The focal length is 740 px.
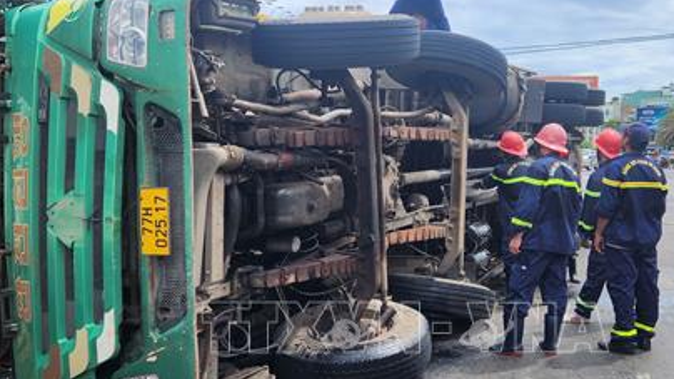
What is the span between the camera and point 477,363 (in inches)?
180

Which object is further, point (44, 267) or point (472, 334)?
point (472, 334)

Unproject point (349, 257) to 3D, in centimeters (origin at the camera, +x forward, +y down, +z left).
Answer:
(401, 37, -7)

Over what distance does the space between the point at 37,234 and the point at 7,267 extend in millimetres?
292

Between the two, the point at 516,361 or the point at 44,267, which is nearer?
the point at 44,267

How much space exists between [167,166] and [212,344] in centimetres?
80

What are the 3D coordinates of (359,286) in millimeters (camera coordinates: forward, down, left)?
(4070, 529, -128)

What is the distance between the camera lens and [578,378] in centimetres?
423

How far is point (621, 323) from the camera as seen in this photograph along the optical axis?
4677 mm

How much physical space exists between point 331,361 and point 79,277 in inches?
49.2

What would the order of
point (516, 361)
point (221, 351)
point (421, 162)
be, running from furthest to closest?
point (421, 162)
point (516, 361)
point (221, 351)

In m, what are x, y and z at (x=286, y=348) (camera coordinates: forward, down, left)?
(3.77, 0.79, 0.25)

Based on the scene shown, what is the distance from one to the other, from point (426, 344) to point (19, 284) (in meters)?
2.02

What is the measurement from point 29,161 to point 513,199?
3.88 meters

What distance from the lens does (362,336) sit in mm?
3846

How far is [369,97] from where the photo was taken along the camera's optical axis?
160 inches

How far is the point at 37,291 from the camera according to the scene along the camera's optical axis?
335cm

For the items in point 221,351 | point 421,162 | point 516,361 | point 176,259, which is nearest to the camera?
point 176,259

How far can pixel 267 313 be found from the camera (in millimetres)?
3967

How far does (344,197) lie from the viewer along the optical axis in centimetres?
425

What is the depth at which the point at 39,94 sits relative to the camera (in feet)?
10.9

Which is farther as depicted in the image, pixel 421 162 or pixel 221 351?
pixel 421 162

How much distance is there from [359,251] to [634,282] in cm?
198
